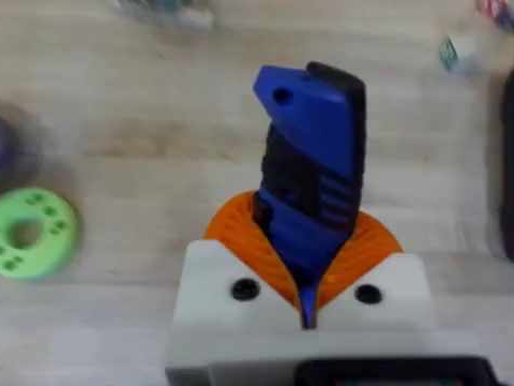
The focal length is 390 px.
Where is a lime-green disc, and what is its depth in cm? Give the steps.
Position in the image: (32, 204)
Endpoints: (28, 189), (28, 279)
Size in pixels = 279 − 189 = 90 px
Physical size ≈ 9.1 cm
Depth = focal length × physical size ÷ size in pixels = 390 × 9.1 ÷ 90 = 39.4 cm
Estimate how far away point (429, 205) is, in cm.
45.8
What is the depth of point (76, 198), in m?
0.42
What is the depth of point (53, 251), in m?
0.38
